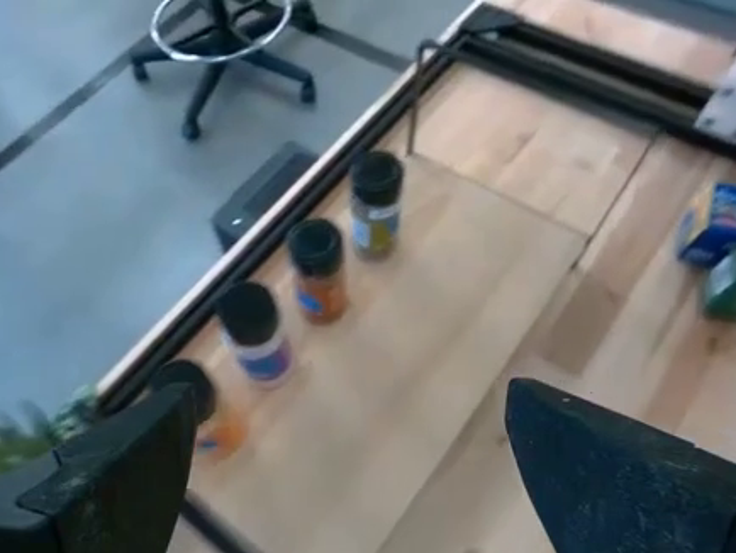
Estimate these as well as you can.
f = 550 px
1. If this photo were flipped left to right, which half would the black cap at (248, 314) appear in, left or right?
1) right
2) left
1) right
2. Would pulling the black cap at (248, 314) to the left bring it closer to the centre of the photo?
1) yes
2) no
2) no
